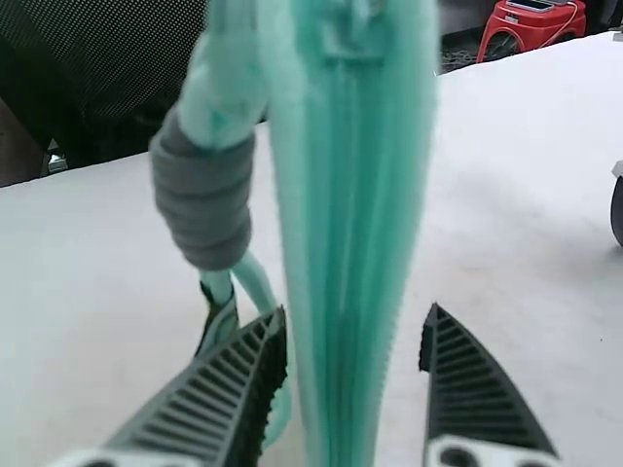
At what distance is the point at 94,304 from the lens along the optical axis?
31.5 cm

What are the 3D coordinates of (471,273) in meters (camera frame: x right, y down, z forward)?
(0.100, 0.023, 0.273)

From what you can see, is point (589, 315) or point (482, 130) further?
point (482, 130)

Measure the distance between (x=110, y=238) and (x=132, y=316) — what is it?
0.310 feet

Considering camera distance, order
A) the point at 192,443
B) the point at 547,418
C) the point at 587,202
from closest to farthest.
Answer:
1. the point at 192,443
2. the point at 547,418
3. the point at 587,202

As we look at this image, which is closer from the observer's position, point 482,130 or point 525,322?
point 525,322

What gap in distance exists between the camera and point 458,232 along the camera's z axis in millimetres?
301

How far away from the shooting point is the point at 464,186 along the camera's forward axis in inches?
13.10

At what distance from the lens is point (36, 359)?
0.289 meters

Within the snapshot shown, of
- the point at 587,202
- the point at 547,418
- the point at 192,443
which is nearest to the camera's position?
the point at 192,443

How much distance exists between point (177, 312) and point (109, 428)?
0.256 ft

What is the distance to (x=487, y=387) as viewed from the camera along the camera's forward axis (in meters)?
0.091

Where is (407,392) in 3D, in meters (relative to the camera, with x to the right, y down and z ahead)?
(0.050, 0.080, 0.228)

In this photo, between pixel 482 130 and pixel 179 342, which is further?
pixel 482 130

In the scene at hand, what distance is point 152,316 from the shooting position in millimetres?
296

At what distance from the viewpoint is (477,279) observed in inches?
10.62

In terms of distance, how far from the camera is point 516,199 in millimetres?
313

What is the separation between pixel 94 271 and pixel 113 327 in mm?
63

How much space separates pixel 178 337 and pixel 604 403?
0.771 feet

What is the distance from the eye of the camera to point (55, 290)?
332 millimetres

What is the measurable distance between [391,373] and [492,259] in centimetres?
10.2

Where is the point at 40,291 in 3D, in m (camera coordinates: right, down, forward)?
(-0.205, 0.041, 0.335)
